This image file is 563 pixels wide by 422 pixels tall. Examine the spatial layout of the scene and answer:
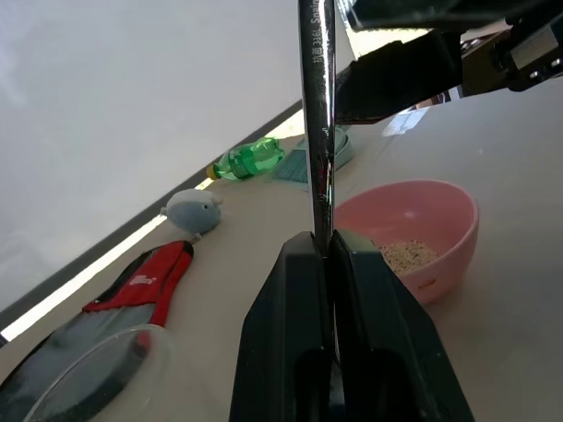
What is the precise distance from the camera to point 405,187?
0.307 m

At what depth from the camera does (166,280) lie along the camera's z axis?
1.487ft

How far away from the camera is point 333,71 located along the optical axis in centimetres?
8.6

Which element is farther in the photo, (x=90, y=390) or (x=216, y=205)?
(x=216, y=205)

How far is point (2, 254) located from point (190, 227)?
38.5 centimetres

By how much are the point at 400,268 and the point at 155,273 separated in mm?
316

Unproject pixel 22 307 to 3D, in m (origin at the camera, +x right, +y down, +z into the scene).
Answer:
(-0.472, 0.176, 0.664)

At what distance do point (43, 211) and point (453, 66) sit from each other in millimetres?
769

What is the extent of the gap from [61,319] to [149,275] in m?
0.160

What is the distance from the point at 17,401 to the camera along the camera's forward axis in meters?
0.349

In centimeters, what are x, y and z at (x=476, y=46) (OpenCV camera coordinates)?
(7.7, -6.5, 14.3)

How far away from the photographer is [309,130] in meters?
0.088

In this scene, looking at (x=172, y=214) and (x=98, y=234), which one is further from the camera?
(x=98, y=234)

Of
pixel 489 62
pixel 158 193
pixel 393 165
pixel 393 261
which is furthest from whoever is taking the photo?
pixel 158 193

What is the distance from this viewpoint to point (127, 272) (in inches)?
20.31

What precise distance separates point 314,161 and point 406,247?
0.243 meters

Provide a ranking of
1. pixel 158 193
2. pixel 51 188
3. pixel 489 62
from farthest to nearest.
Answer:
pixel 158 193 → pixel 51 188 → pixel 489 62

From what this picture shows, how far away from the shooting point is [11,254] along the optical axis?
66.9 centimetres

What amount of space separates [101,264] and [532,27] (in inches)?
31.73

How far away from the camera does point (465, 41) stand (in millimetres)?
144

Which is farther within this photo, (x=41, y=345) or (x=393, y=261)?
(x=41, y=345)

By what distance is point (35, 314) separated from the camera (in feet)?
2.223

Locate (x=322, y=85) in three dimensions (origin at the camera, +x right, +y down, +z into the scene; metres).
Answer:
(0.010, -0.029, 0.085)
